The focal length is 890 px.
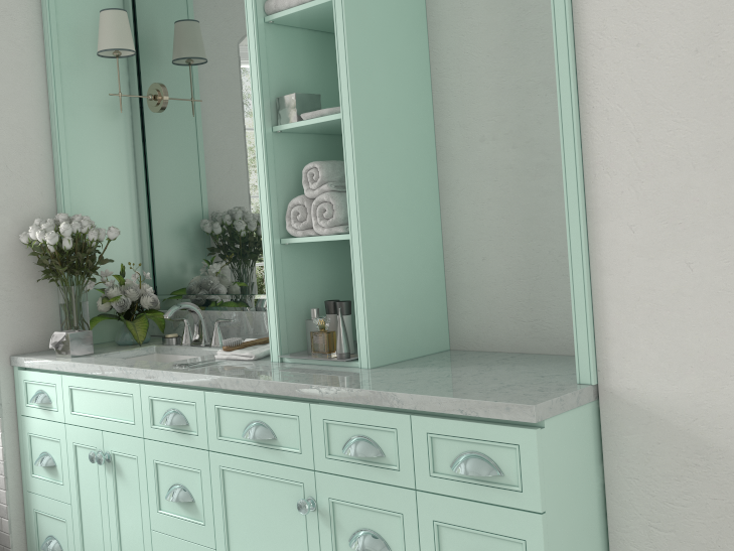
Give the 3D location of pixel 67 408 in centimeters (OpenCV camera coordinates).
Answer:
(-128, 57, 380)

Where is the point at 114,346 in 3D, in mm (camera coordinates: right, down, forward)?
(-1204, 335, 4242)

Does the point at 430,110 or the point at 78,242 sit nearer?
the point at 430,110

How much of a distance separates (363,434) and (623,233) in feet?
3.09

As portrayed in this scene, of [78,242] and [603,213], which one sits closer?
[603,213]

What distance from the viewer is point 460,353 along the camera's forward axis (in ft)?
10.5

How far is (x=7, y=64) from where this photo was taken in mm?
4123

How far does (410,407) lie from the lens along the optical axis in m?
2.49

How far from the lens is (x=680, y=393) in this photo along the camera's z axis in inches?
90.0

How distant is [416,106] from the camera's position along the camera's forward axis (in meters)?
3.19

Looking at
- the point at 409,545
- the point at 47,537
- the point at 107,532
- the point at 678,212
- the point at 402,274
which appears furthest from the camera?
the point at 47,537

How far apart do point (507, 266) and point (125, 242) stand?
2.23 meters

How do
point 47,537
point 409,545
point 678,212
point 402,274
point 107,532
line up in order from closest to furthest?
point 678,212 → point 409,545 → point 402,274 → point 107,532 → point 47,537

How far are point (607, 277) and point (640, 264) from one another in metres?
0.10

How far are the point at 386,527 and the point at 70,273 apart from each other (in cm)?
213

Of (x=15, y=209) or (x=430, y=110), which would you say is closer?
(x=430, y=110)

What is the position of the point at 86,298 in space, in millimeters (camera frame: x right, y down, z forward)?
(-1297, 106, 4103)

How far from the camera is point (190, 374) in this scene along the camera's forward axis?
3174mm

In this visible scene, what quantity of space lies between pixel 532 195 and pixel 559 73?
0.66m

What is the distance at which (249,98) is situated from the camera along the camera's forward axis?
155 inches

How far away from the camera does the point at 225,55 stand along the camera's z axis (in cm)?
403

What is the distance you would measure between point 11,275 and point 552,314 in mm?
2543

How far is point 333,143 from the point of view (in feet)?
11.5
